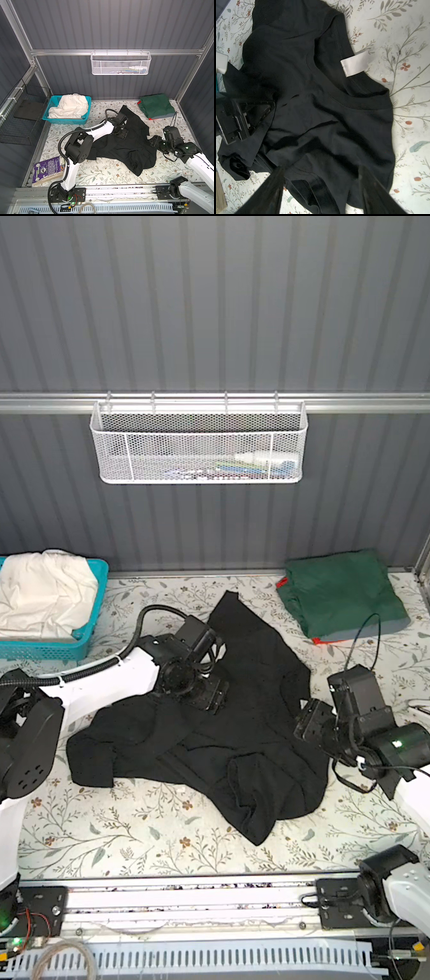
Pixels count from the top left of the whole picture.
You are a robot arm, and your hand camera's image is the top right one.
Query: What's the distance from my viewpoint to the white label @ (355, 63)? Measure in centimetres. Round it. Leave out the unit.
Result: 21
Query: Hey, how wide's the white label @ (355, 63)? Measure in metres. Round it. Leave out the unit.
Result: 0.03
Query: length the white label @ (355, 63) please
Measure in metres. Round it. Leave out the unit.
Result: 0.05
